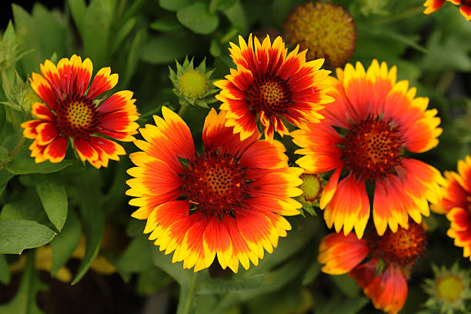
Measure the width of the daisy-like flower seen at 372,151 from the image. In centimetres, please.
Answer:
7.6 centimetres.
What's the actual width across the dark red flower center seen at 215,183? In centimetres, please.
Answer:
2.7 centimetres.
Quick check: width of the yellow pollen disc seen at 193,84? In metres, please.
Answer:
0.011 metres.
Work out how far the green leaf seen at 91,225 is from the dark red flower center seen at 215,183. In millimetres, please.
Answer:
69 millimetres.
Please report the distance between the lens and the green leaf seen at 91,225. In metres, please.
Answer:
0.302 metres.
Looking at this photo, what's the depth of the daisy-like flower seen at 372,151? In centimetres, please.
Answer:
29.0 centimetres.
